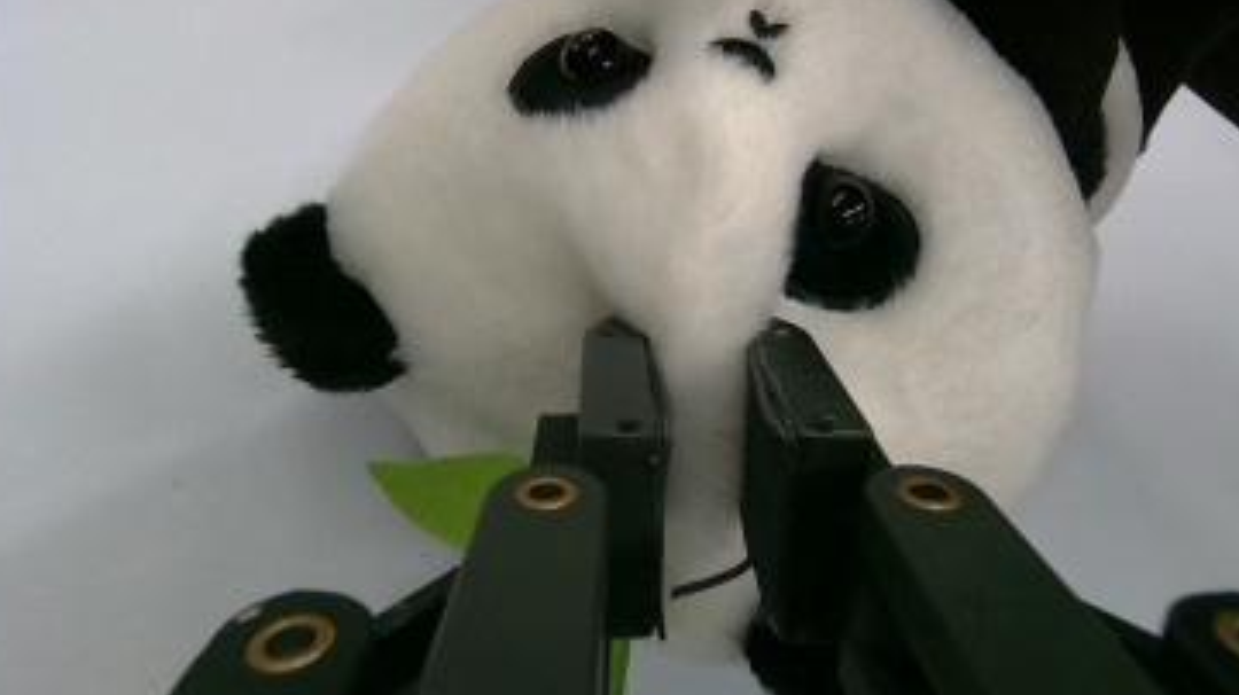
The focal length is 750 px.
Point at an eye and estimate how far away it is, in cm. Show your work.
Position in the image: (855, 235)
Edge pixels: (846, 307), (866, 181)
Size in the image = √((866 - 846)² + (307 - 181)²) = 128 px
Real size ≈ 1.9 cm
Depth = focal length × real size / size in the image = 750 × 1.9 / 128 = 11.1 cm
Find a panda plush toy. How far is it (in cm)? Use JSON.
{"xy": [800, 122], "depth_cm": 12.1}
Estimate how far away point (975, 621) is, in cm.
5.5
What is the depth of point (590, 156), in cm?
12.2
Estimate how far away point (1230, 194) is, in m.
0.38
